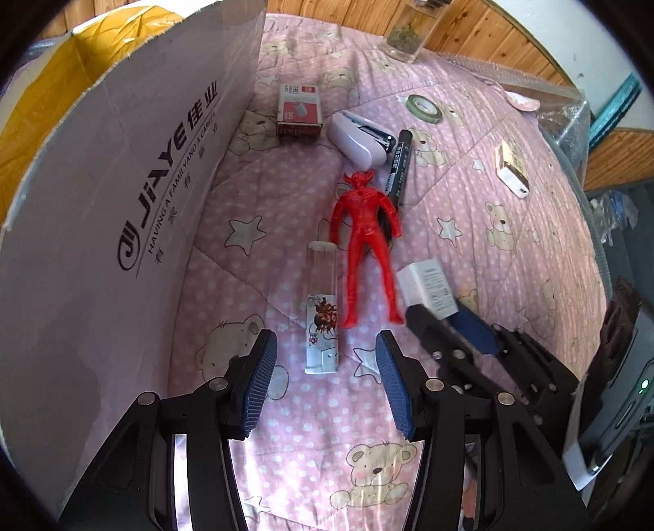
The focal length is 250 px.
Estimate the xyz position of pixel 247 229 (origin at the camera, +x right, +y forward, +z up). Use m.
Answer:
(-0.050, 0.159, 0.027)

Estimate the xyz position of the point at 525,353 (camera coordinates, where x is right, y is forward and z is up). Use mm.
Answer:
(134, 121, -55)

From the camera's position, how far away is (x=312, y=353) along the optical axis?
0.140 m

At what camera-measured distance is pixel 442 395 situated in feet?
0.230

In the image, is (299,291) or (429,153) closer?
(299,291)

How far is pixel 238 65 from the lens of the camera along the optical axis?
120 mm

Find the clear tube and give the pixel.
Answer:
[323, 311]

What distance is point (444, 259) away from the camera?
192 mm

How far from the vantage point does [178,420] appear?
62 millimetres

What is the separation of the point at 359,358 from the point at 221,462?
0.387 ft

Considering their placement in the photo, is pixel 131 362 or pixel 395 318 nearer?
pixel 131 362

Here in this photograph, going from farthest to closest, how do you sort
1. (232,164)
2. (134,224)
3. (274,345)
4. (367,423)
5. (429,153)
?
(429,153) → (232,164) → (367,423) → (274,345) → (134,224)

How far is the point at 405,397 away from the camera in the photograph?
7.3cm

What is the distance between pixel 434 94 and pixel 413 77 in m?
0.043

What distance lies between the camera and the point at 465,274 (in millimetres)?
194

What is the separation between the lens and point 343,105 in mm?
214

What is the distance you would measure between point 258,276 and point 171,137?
9.5cm

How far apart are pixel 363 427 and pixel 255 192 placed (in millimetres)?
176
